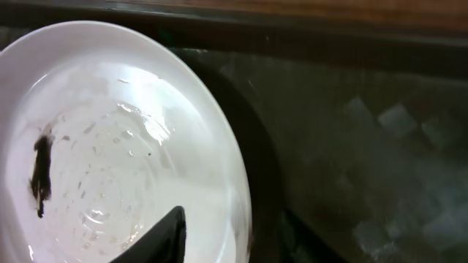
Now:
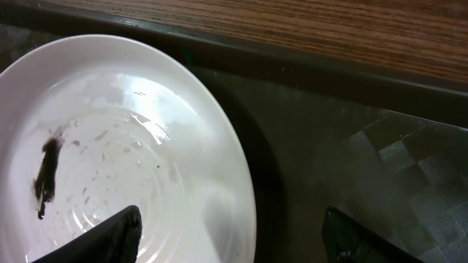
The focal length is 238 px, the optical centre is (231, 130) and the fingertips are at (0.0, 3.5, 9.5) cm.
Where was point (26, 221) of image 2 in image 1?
[27, 221]
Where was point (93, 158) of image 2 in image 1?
[85, 151]
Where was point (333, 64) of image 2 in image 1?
[321, 27]
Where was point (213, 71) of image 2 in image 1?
[196, 49]
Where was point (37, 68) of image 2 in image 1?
[17, 64]
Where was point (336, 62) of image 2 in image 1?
[324, 24]
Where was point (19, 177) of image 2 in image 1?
[15, 178]
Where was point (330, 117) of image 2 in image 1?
[322, 85]
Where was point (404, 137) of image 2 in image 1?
[404, 99]
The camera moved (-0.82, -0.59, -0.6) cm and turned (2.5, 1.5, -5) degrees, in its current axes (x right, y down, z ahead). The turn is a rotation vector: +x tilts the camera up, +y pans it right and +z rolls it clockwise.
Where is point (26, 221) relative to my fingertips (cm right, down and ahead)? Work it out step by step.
Match in image 1: (27, 221)
Lens distortion: small
Without the rotation = (27, 221) rotated by (-2.5, -1.5, 5) degrees = (4, 216)
Disparity in x = 4 − 26 = -22 px
Pixels from centre = 4 − 231 = -227 px
Depth = (focal length × move right − pixels from centre × move ahead) / disparity = (238 × (-0.82) − (-227) × (-0.6)) / (-22) = (-195.16 − 136.2) / (-22) = -331.36 / (-22) = 15.1 cm
Right of the camera ≈ -13.2 cm
Down from the camera ≈ 5.8 cm
Offset = (right, down, depth) − fingertips = (-13.2, 5.8, 15.1) − (0.0, 3.5, 9.5) = (-13.2, 2.3, 5.6) cm
Is that point where the fingertips would close? no
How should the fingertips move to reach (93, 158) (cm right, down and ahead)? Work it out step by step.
Match in image 1: (85, 151)
Lens distortion: small
Without the rotation = (85, 151) rotated by (-2.5, -1.5, 5) degrees = (74, 149)
Disparity in x = 74 − 93 = -19 px
Pixels from centre = 74 − 231 = -157 px
Depth = (focal length × move right − pixels from centre × move ahead) / disparity = (238 × (-0.82) − (-157) × (-0.6)) / (-19) = (-195.16 − 94.2) / (-19) = -289.36 / (-19) = 15.2 cm
Right of the camera = (x − centre x) × depth / focal length = (93 − 231) × 15.2 / 238 = -8.8 cm
Down from the camera = (y − centre y) × depth / focal length = (158 − 130) × 15.2 / 238 = 1.8 cm
Offset = (right, down, depth) − fingertips = (-8.8, 1.8, 15.2) − (0.0, 3.5, 9.5) = (-8.8, -1.7, 5.7) cm
Is that point where the fingertips would close? no
